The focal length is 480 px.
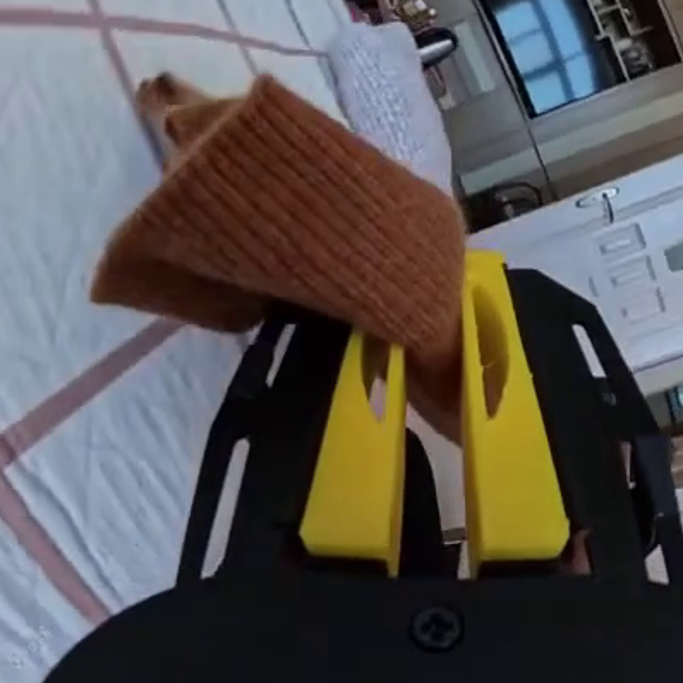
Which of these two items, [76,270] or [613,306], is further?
[613,306]

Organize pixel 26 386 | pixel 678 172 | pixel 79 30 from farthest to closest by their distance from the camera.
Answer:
pixel 678 172
pixel 79 30
pixel 26 386

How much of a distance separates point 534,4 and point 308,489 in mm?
3908

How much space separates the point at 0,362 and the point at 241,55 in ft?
1.19

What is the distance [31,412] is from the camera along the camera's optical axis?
0.18 meters

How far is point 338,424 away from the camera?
8.2 centimetres

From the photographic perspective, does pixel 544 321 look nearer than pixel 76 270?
Yes

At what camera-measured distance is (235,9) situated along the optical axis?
0.41 m

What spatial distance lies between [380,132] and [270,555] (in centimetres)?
57.7

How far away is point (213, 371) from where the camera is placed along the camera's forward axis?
294 mm

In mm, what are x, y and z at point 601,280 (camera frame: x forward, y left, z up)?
(1938, -1161, 247)

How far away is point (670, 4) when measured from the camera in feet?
7.71

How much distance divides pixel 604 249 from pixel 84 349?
2135 millimetres

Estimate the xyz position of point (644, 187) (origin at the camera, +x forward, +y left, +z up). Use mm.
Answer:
(1717, -1295, 629)

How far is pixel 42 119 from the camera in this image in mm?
212

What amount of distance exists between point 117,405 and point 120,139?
0.507ft

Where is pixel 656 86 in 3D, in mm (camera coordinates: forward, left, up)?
(2688, -2298, 1825)

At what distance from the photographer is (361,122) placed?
567 millimetres

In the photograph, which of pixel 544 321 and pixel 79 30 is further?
pixel 79 30

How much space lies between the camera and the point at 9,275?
0.615 ft

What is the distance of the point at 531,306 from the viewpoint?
0.10 metres

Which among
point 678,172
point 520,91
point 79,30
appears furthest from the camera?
point 520,91

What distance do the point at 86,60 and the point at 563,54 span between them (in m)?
3.72
